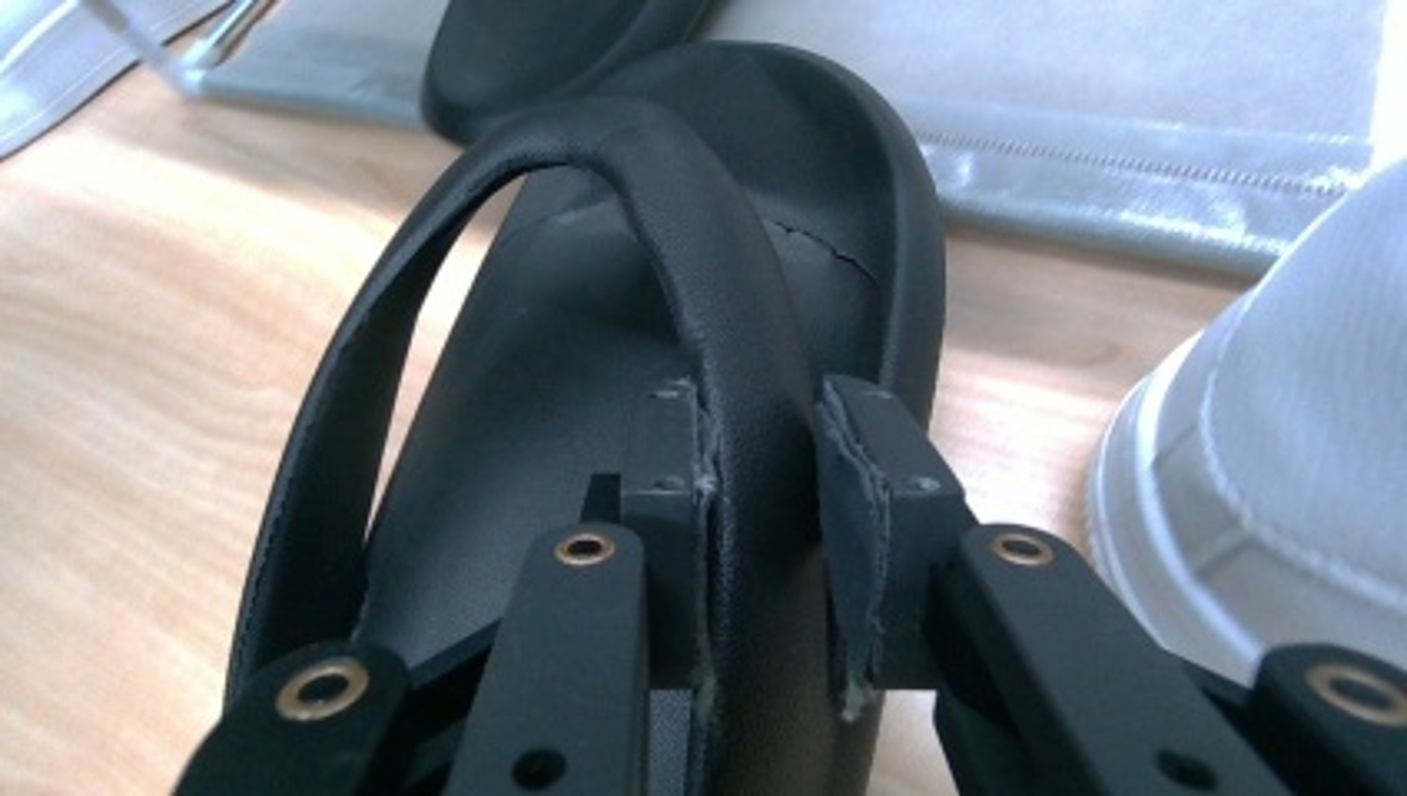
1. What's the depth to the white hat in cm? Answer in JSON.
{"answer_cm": 9.8}
